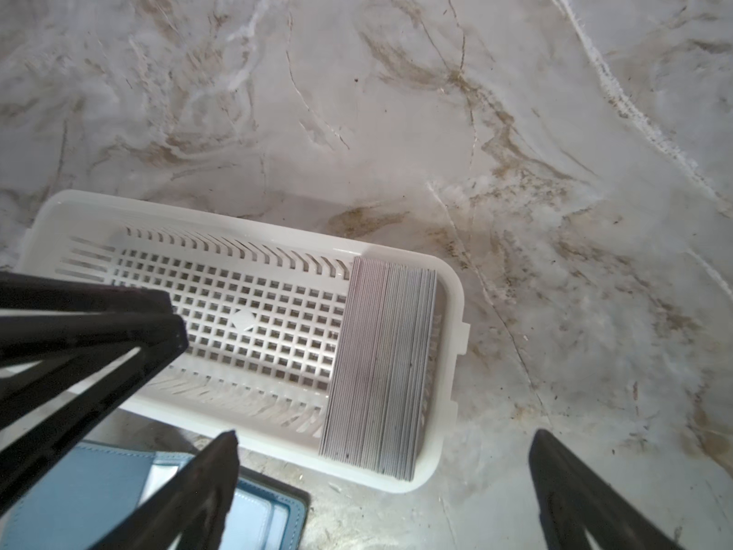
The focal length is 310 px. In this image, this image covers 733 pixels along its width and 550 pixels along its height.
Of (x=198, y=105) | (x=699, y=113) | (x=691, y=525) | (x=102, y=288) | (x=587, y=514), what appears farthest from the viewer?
(x=198, y=105)

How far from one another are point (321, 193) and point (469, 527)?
0.696 feet

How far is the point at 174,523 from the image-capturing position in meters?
0.070

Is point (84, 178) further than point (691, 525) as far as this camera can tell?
Yes

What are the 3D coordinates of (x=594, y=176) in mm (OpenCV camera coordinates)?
(146, -59, 189)

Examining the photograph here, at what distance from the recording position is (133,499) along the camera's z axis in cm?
19.2

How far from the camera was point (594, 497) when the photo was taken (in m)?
0.065

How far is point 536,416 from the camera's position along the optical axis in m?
0.171

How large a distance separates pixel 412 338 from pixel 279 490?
130 mm

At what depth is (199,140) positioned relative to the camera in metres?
0.251

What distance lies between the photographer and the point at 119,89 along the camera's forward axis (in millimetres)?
277

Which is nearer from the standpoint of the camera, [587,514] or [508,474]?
[587,514]

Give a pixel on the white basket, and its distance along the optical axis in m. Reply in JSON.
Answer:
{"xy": [243, 319], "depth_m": 0.212}

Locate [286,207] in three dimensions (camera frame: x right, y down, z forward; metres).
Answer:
(-0.057, -0.046, 0.226)

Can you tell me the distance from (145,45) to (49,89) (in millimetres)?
96

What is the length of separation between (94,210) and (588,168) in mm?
324

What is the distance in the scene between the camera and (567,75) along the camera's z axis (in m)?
0.204

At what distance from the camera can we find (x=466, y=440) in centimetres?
17.6
